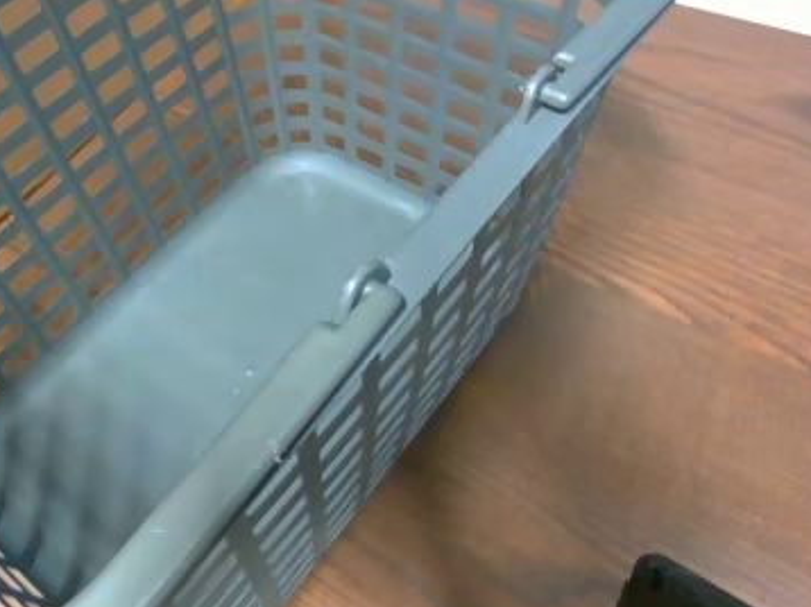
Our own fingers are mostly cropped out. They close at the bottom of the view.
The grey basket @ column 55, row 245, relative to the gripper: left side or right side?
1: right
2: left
2

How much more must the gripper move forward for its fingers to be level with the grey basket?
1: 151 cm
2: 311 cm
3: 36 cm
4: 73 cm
3

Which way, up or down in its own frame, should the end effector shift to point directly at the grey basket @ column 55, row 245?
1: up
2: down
2

